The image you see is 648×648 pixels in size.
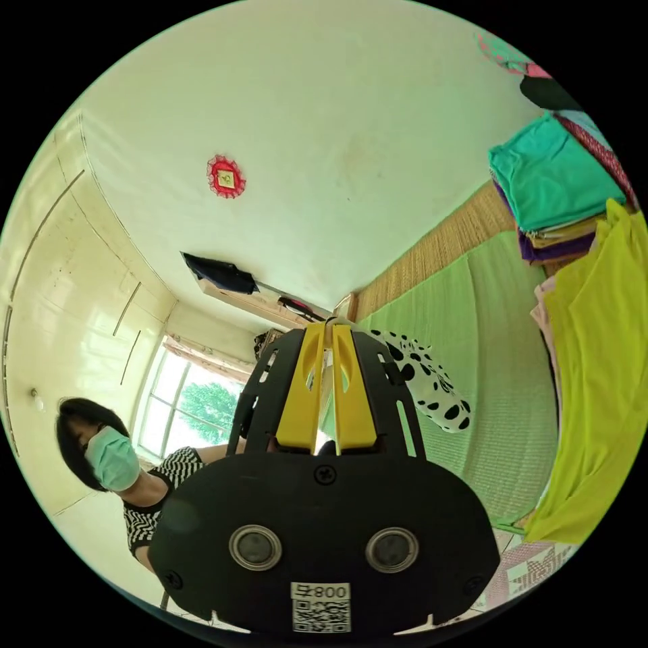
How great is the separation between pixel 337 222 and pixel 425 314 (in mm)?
580

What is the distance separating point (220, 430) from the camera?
2.847 meters

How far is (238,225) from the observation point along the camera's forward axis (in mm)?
956

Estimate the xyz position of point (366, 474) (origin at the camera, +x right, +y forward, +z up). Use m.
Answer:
(0.011, 0.044, -0.042)

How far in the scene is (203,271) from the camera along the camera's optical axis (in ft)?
4.645

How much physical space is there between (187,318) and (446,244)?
3.803 metres

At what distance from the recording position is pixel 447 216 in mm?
615

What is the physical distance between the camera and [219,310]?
270.5 centimetres

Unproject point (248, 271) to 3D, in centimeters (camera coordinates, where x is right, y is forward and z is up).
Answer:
(-63.0, 141.2, 46.6)

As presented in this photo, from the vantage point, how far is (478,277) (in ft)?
1.420

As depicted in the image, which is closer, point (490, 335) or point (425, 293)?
point (490, 335)

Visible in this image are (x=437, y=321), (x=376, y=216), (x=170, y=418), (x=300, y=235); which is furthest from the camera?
(x=170, y=418)

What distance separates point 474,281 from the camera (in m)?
0.447

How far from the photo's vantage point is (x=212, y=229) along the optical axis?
1.026 meters

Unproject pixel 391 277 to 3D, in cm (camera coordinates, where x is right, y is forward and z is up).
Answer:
(34.1, 95.3, 27.6)

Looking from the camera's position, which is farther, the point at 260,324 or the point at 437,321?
the point at 260,324

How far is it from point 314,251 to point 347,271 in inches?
9.31

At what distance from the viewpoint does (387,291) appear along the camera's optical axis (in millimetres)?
953

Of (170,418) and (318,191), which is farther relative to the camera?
(170,418)

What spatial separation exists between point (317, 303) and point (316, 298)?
7.1 centimetres

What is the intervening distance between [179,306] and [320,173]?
356.4 cm

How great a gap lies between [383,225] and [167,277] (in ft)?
9.046

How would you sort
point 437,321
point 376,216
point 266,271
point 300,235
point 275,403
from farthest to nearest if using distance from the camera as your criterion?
point 266,271 > point 300,235 > point 376,216 > point 437,321 > point 275,403
